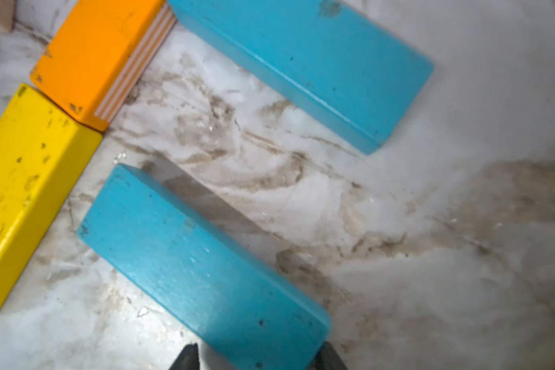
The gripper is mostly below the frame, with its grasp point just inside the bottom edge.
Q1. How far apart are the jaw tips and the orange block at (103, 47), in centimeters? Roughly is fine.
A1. About 12 cm straight-line.

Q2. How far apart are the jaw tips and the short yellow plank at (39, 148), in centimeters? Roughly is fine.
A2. About 11 cm straight-line.

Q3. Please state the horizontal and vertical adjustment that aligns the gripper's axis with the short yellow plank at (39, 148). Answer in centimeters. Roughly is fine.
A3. It's 8 cm to the left and 6 cm up.

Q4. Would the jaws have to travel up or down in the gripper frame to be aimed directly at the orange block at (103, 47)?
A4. In the tool frame, pointing straight at the orange block at (103, 47) requires the gripper to move up.

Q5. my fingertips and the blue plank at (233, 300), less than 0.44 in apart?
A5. No.

